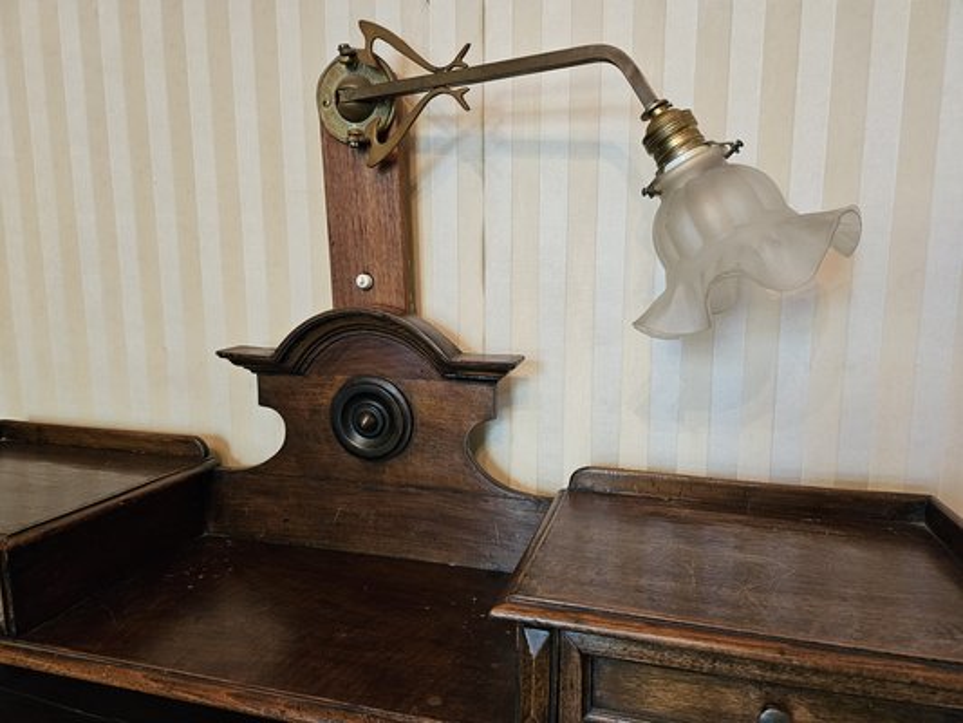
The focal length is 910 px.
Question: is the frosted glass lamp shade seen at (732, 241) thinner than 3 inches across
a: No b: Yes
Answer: a: No

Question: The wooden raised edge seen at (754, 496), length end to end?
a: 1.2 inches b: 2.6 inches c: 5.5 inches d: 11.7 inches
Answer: d: 11.7 inches

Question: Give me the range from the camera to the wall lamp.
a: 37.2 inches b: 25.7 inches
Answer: b: 25.7 inches

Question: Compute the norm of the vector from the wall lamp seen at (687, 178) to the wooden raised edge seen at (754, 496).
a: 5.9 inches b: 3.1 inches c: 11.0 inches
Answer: c: 11.0 inches

